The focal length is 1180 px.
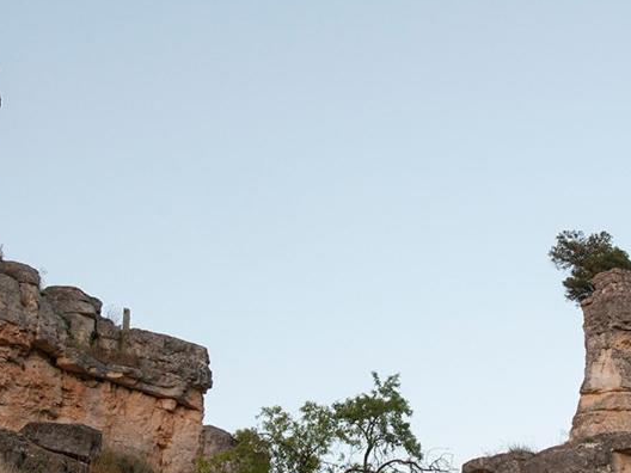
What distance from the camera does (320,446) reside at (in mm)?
14503

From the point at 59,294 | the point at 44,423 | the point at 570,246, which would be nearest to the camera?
the point at 44,423

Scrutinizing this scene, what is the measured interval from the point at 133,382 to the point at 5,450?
5133mm

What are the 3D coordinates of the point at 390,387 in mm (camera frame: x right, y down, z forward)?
(930, 1882, 14665)

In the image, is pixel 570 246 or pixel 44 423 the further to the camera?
pixel 570 246

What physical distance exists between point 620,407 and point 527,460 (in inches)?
84.3

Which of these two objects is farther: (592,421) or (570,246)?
(570,246)

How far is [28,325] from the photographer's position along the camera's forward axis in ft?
63.1

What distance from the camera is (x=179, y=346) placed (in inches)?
843

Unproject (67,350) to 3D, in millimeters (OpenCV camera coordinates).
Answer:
(-4113, 1898, 19806)

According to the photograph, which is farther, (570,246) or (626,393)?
(570,246)

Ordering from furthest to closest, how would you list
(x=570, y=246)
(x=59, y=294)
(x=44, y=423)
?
(x=570, y=246) > (x=59, y=294) > (x=44, y=423)

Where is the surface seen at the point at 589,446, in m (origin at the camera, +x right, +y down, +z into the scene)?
(4.84, 3.70, 20.65)

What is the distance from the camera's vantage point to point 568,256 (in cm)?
2873

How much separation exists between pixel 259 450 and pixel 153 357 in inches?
257

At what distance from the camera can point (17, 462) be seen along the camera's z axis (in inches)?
607

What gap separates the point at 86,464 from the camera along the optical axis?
16.7 m

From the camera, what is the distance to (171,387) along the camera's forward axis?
2095 centimetres

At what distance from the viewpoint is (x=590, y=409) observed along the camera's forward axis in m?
22.2

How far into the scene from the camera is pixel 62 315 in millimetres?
20497

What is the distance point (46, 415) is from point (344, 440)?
6.76 metres

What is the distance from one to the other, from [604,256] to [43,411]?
14.3m

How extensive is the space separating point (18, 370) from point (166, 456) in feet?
10.3
